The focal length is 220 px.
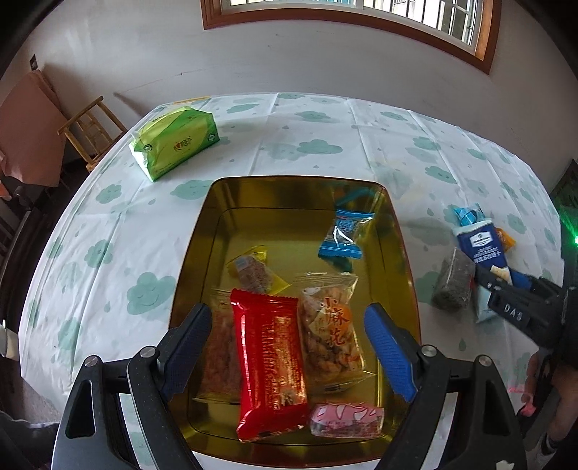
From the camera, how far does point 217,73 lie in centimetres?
88.8

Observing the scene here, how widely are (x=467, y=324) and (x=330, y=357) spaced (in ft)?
0.532

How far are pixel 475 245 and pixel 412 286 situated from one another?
13.1 cm

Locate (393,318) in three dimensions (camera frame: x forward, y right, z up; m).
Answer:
(0.175, 0.093, -0.064)

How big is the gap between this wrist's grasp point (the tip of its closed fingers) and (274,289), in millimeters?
49

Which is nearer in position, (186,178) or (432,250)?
(432,250)

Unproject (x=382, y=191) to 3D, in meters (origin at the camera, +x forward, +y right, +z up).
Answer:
(0.200, 0.092, 0.054)

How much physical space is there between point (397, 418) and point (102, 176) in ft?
1.878

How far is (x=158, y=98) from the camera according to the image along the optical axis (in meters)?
0.987

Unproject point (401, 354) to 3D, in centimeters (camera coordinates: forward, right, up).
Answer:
(7.0, 4.4, -4.2)

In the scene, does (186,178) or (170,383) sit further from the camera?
(186,178)

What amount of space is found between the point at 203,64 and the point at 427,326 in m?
1.376

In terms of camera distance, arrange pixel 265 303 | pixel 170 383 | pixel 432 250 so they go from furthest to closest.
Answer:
1. pixel 432 250
2. pixel 265 303
3. pixel 170 383

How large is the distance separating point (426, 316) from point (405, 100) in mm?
1213

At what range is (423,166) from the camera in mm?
303

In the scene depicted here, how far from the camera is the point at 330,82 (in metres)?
0.893

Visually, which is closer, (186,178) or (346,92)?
(186,178)

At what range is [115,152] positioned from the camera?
0.356 m

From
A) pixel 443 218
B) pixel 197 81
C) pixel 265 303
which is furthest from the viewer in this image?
pixel 197 81

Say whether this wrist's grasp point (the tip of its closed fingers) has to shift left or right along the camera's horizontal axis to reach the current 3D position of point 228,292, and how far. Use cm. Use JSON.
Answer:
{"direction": "left", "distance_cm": 5.2}

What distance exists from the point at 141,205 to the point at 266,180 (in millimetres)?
192

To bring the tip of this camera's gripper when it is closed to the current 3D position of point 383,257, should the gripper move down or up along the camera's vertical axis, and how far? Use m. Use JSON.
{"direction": "up", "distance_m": 0.023}

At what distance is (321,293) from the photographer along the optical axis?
0.584ft

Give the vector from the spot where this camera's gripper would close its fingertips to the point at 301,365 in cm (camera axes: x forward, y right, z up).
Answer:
(1.8, 1.0, -5.4)

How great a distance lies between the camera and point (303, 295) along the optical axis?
0.178 m

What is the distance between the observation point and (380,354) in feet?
0.289

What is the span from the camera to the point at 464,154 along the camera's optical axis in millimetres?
342
